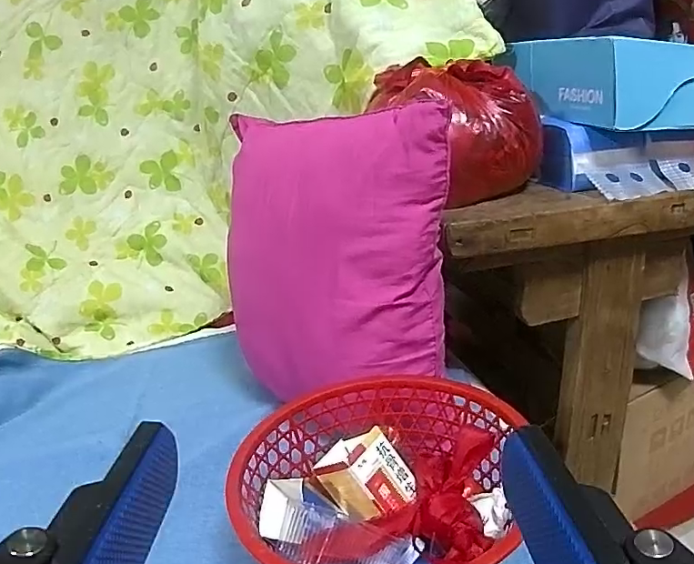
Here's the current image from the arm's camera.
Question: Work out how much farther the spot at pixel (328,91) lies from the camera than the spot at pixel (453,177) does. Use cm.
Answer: About 25.4 cm.

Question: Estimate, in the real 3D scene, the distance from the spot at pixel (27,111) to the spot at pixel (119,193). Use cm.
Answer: About 31.2 cm.

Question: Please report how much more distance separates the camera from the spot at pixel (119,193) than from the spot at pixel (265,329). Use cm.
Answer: About 52.3 cm.

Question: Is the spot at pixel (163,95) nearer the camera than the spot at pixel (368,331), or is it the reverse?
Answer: The spot at pixel (368,331).

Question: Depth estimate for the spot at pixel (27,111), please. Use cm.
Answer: About 111.1 cm.

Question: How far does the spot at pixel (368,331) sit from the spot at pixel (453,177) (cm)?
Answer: About 18.7 cm.

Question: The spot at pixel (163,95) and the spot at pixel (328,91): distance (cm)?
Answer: About 52.9 cm.

